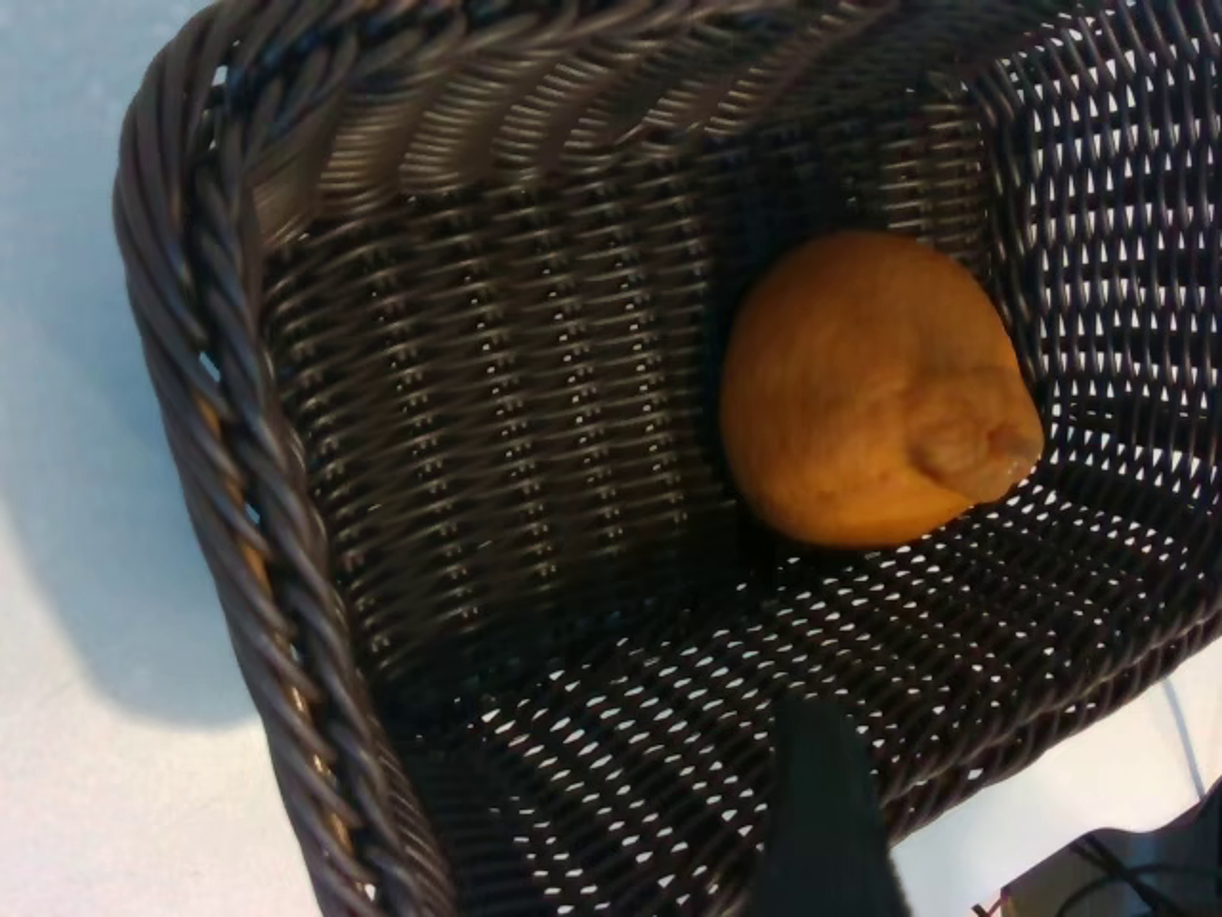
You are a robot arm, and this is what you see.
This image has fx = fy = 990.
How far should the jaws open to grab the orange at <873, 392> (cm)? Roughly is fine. 5
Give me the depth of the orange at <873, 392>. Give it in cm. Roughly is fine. 17
